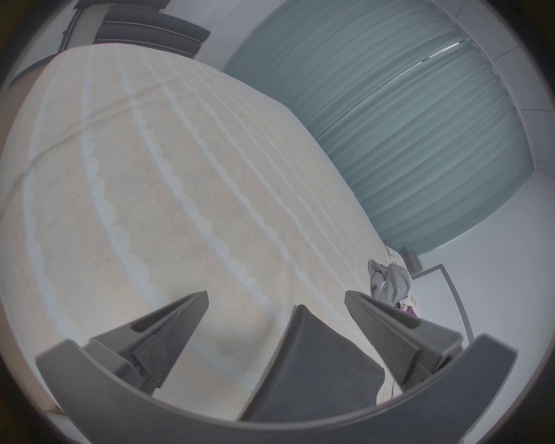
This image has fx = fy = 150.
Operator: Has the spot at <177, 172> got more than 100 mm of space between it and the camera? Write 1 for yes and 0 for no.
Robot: 1
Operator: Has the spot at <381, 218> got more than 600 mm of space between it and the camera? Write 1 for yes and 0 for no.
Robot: 1
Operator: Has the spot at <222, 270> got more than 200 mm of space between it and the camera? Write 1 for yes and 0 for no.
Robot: 0
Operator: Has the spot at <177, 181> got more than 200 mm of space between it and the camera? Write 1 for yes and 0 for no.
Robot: 0
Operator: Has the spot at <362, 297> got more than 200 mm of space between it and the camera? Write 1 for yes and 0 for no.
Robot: 0
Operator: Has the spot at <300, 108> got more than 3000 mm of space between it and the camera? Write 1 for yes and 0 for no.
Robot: 0
